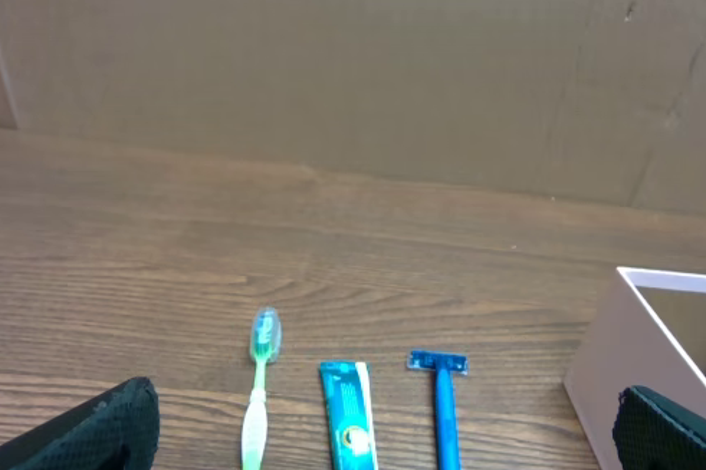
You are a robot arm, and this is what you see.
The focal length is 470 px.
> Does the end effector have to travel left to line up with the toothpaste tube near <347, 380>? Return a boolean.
true
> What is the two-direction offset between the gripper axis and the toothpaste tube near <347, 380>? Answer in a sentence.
The alignment correction needed for the toothpaste tube near <347, 380> in the gripper's frame is 1.1 in left and 5.6 in down.
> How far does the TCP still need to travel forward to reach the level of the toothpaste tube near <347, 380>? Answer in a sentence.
Along the gripper's pointing direction, the toothpaste tube near <347, 380> lies ahead of the fingertips by 6.2 in.
